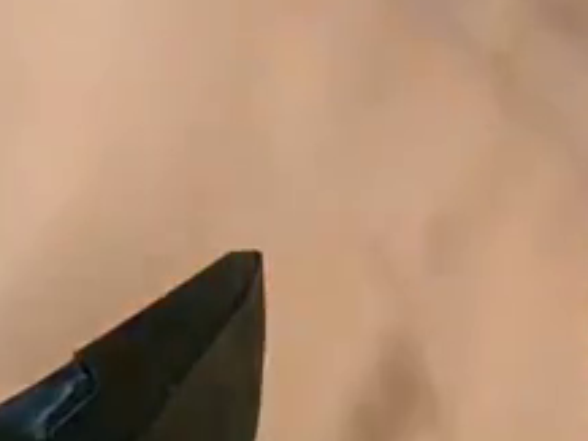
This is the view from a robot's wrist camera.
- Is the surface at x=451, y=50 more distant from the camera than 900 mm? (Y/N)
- N
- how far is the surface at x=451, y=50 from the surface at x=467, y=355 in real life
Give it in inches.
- Looks like 5.4 in.
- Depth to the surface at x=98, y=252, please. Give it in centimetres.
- It's roughly 35.4 cm from the lens.
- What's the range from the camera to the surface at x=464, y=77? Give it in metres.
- 0.399 m from the camera.
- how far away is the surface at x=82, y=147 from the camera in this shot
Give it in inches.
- That's 14.0 in.
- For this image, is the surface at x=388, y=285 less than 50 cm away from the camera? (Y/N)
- Y
